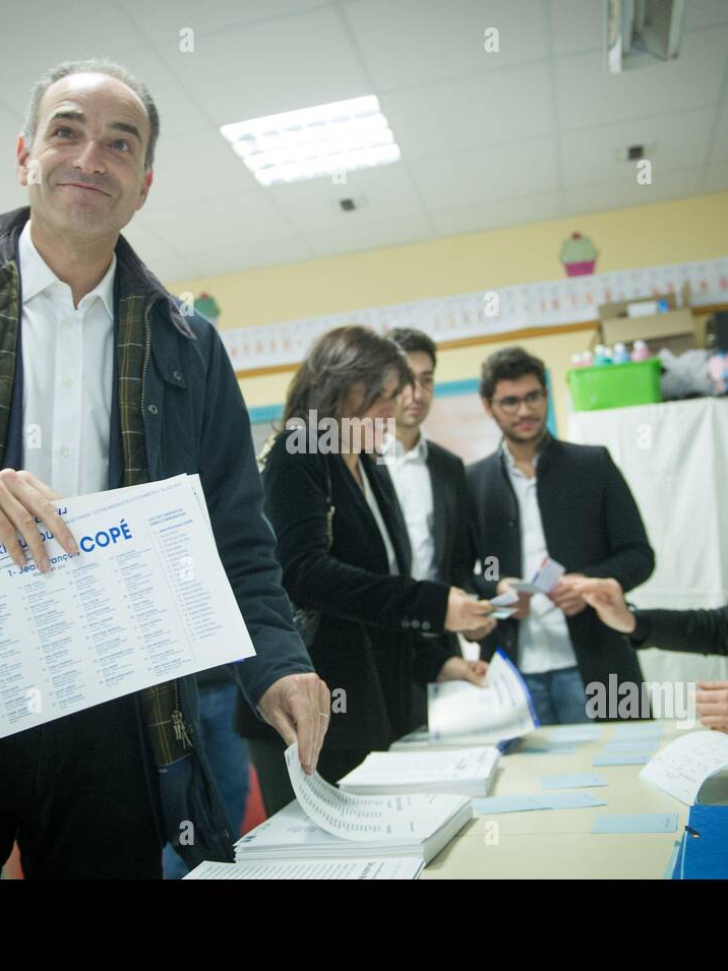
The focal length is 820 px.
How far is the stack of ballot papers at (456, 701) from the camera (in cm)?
135.9
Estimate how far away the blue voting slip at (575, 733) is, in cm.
140.4
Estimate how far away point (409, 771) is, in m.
1.057
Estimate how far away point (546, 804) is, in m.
0.923
